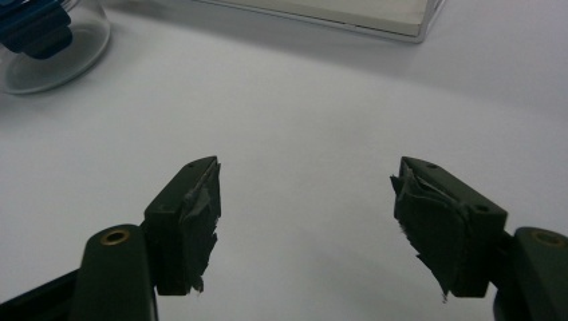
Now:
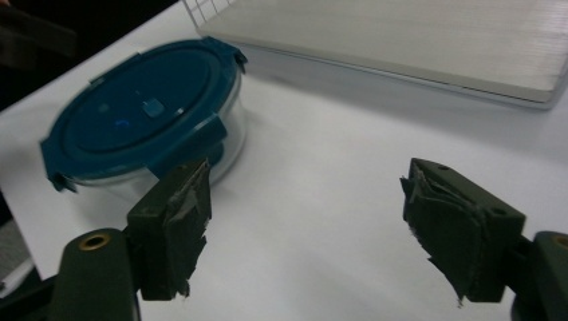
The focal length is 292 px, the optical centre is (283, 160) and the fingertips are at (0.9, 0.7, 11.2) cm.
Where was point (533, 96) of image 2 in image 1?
[407, 31]
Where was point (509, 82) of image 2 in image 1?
[389, 18]
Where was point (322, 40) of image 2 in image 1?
out of view
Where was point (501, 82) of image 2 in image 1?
[383, 18]
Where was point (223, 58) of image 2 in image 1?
out of view
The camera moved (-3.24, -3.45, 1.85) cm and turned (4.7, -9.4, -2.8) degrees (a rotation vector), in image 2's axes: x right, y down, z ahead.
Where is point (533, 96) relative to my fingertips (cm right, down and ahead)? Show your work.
In image 1: (407, 31)
Lens distortion: small
Corrected for the turn = (407, 31) rotated by (-4.7, 9.4, 2.8) degrees = (469, 56)
Shift in x = 469 − 533 = -64 px
Pixels from centre = 469 − 283 = 186 px
Depth = (focal length × move right − pixels from centre × move ahead) ÷ shift = (292 × (-3.24) − 186 × 1.85) ÷ (-64) = (-946.08 − 344.1) ÷ (-64) = -1290.18 ÷ (-64) = 20.2 cm
Right of the camera ≈ 17.5 cm
Down from the camera ≈ -4.4 cm
Offset = (right, down, depth) − fingertips = (17.5, -4.4, 20.2) − (0.9, 0.7, 11.2) = (16.6, -5.1, 9.0) cm
Between the fingers? no
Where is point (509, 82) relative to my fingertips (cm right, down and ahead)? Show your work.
In image 1: (389, 18)
Lens distortion: small
Corrected for the turn = (389, 18) rotated by (-4.7, 9.4, 2.8) degrees = (449, 44)
Shift in x = 449 − 509 = -60 px
Pixels from centre = 449 − 283 = 166 px
Depth = (focal length × move right − pixels from centre × move ahead) ÷ shift = (292 × (-3.24) − 166 × 1.85) ÷ (-60) = (-946.08 − 307.1) ÷ (-60) = -1253.18 ÷ (-60) = 20.9 cm
Right of the camera ≈ 16.4 cm
Down from the camera ≈ -5.6 cm
Offset = (right, down, depth) − fingertips = (16.4, -5.6, 20.9) − (0.9, 0.7, 11.2) = (15.5, -6.3, 9.7) cm
Between the fingers? no
